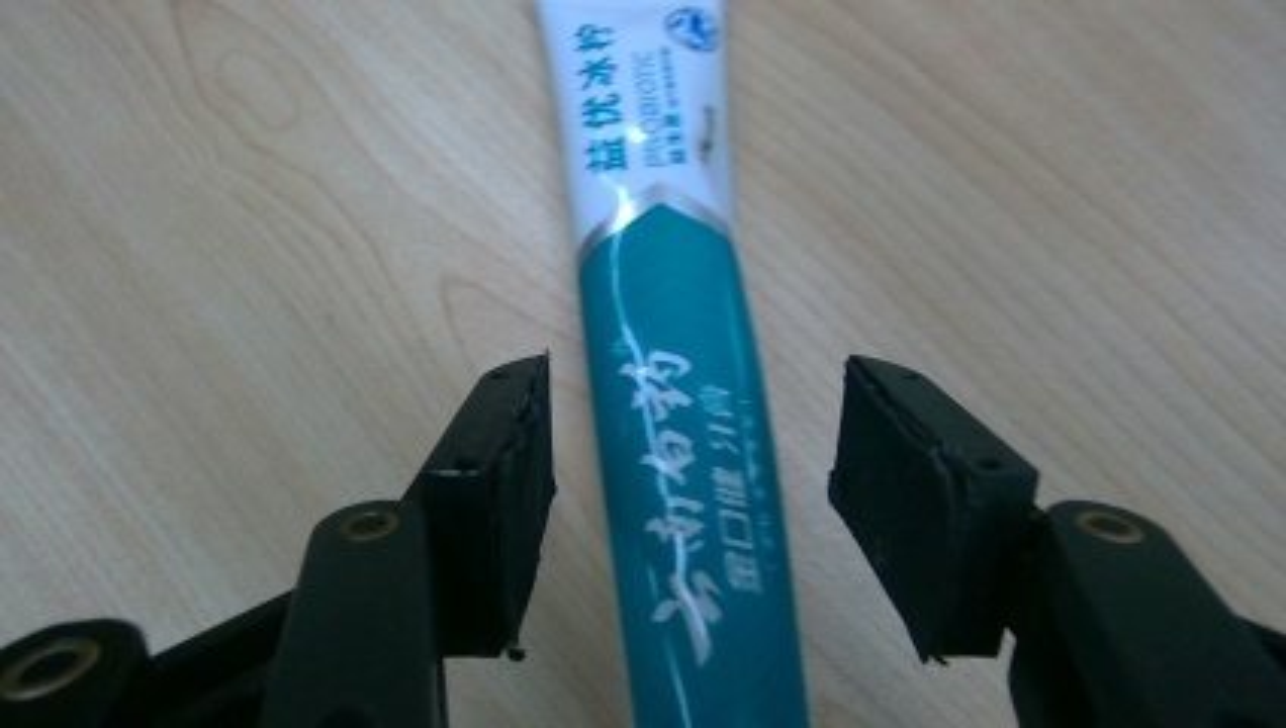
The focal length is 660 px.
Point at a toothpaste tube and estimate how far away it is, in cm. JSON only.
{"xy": [635, 53], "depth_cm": 14.1}
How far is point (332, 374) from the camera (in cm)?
14.1
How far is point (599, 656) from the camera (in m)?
0.134
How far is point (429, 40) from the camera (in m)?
0.158
